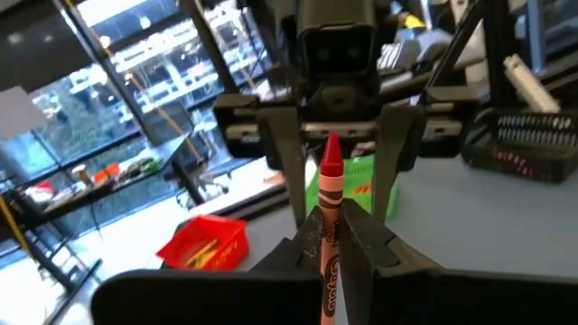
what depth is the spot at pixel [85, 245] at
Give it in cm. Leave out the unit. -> 324.2
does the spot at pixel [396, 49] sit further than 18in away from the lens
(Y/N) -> Y
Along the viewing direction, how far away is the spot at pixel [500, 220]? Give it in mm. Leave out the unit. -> 365
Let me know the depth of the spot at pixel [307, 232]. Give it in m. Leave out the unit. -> 0.078
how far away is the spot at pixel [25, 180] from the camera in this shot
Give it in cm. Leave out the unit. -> 301.0
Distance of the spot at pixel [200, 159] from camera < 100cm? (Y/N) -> N
